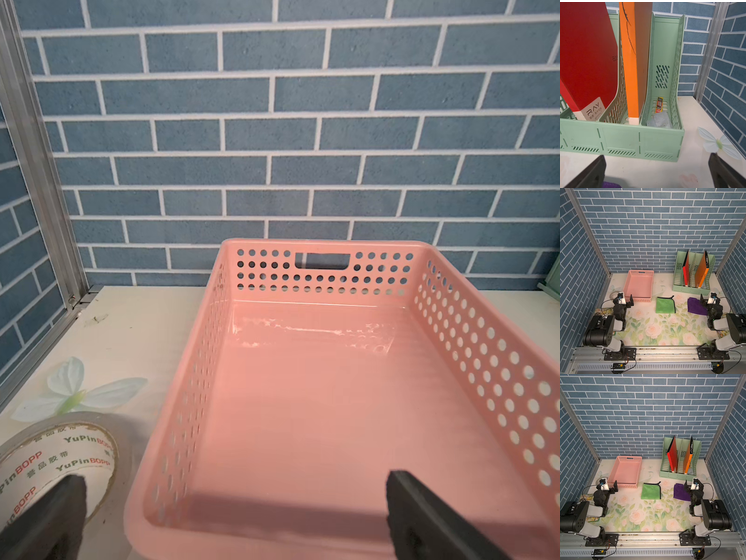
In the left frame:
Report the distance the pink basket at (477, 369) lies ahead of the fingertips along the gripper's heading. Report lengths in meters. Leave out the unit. 0.148
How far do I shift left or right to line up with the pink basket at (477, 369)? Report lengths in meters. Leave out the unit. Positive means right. 0.205
